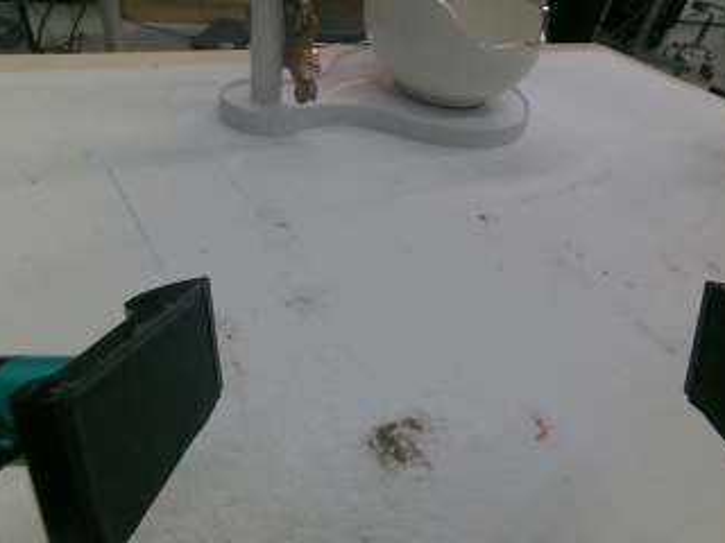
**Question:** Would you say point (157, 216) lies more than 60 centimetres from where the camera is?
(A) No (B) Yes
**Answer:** (A) No

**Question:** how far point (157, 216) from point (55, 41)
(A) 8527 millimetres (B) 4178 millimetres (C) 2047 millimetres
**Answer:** (C) 2047 millimetres

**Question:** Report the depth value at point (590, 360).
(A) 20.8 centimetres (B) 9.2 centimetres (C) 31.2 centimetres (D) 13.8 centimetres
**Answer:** (A) 20.8 centimetres

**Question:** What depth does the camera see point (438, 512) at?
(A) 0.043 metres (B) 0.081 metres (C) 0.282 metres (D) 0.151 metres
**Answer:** (D) 0.151 metres

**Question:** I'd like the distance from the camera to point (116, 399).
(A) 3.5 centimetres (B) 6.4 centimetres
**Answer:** (B) 6.4 centimetres

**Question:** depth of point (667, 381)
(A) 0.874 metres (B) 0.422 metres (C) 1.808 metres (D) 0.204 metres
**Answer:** (D) 0.204 metres

